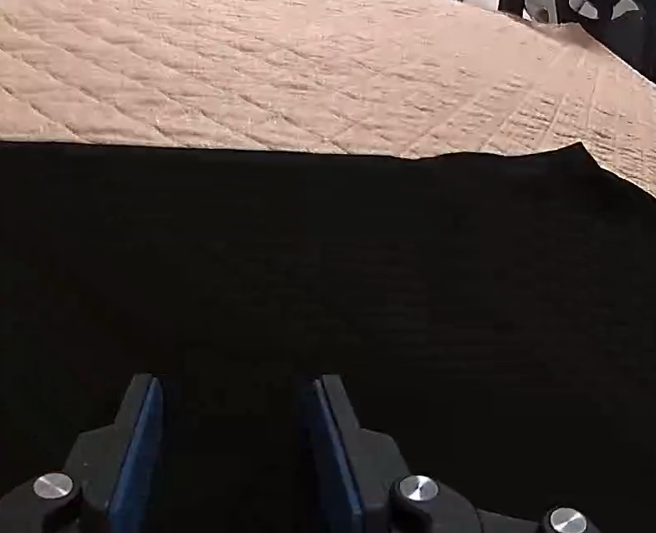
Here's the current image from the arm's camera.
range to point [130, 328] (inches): 5.4
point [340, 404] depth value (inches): 4.1
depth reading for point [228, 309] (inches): 6.0
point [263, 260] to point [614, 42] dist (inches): 39.2
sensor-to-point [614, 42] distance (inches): 33.0
